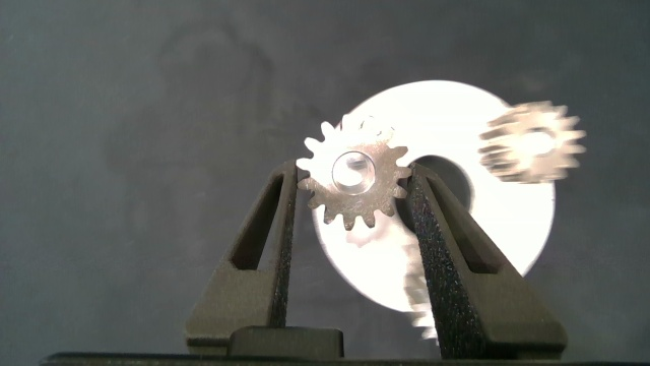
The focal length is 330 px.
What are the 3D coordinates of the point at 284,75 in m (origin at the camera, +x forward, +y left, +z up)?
(0.203, 0.025, 0.066)

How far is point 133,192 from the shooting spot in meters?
0.20

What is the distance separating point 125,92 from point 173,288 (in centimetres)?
12.6

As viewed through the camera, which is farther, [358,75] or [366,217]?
[358,75]

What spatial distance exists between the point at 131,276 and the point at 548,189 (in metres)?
0.26

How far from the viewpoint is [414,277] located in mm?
195

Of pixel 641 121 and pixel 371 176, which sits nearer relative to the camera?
pixel 371 176

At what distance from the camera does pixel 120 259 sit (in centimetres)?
20.3

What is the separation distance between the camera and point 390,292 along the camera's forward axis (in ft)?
0.64

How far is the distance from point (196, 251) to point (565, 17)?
27.0 cm

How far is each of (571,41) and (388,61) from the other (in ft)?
0.38

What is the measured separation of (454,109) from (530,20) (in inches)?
3.04

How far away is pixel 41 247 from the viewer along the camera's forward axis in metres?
0.20

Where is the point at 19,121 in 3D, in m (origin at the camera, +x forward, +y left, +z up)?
(0.205, 0.191, 0.038)

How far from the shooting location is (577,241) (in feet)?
0.66

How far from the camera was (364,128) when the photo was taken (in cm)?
11.2

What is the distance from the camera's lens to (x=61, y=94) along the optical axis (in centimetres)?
20.5

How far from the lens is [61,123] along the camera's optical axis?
20.4 centimetres

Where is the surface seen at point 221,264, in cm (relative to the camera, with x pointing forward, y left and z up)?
(7.7, 2.4, -1.9)

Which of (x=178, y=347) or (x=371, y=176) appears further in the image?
(x=178, y=347)

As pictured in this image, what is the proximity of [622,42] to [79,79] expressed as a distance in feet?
1.11
